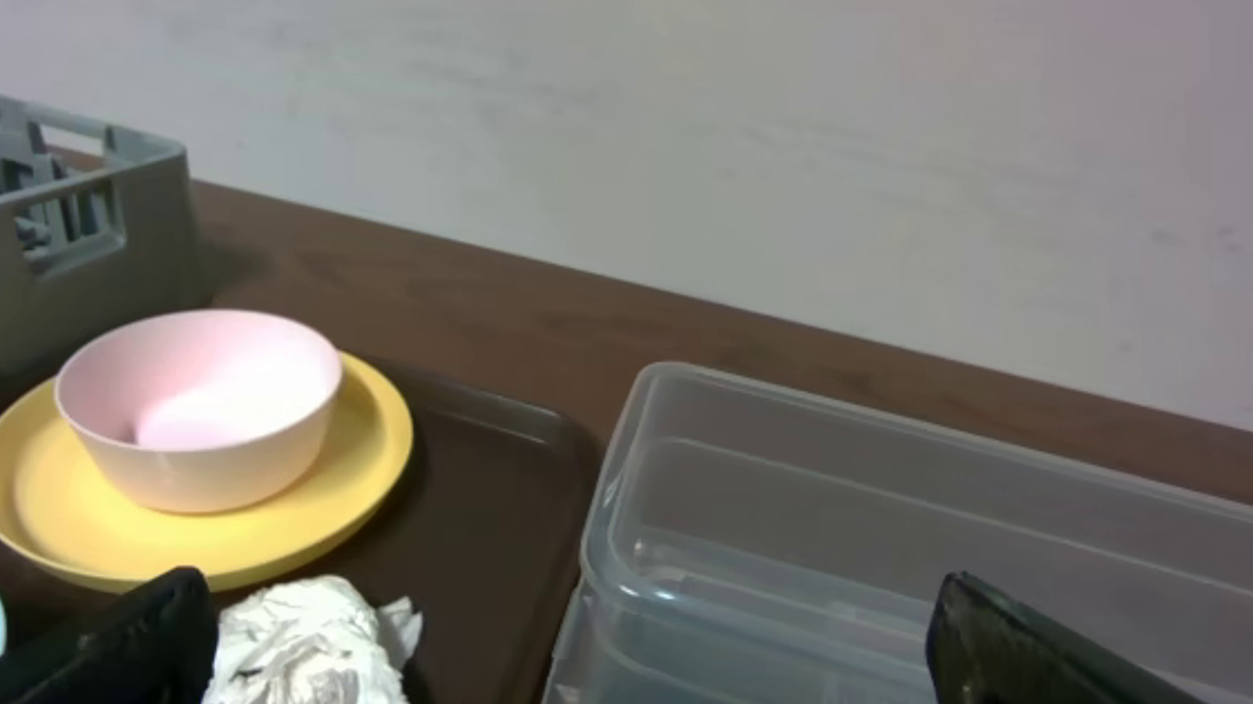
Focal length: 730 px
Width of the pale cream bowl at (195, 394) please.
10.7 centimeters
